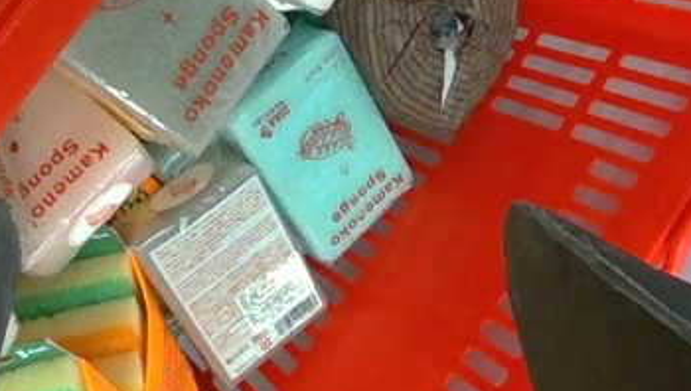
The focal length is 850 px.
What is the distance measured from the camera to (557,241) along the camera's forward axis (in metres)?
0.123

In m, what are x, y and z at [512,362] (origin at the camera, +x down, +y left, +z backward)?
(0.077, -0.077, -0.416)

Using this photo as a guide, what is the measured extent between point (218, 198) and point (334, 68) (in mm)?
84

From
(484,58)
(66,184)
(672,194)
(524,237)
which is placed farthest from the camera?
(484,58)

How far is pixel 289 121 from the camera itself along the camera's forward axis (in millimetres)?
404

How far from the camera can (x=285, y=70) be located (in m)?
0.394

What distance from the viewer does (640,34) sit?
448mm

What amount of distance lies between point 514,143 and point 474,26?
6.8 cm

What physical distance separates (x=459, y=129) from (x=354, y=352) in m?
0.136

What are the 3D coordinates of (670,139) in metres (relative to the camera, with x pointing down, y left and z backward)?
(-0.028, -0.155, -0.422)

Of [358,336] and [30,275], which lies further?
[358,336]

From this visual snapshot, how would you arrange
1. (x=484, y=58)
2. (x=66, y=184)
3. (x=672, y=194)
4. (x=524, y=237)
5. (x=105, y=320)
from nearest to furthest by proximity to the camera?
(x=524, y=237) < (x=66, y=184) < (x=105, y=320) < (x=672, y=194) < (x=484, y=58)

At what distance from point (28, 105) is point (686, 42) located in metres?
0.319

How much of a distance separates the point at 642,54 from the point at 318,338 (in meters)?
0.226

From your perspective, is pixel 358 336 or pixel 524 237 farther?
pixel 358 336

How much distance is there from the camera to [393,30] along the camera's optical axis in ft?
1.332

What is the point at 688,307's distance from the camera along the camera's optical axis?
0.317ft

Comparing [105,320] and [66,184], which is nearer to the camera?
[66,184]

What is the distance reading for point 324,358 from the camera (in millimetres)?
463

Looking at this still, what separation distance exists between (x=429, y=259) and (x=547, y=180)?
0.074 meters

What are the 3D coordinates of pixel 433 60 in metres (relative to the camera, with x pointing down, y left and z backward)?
(-0.069, -0.043, -0.428)

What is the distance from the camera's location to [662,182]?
0.415m

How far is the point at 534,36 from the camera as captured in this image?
0.483 meters
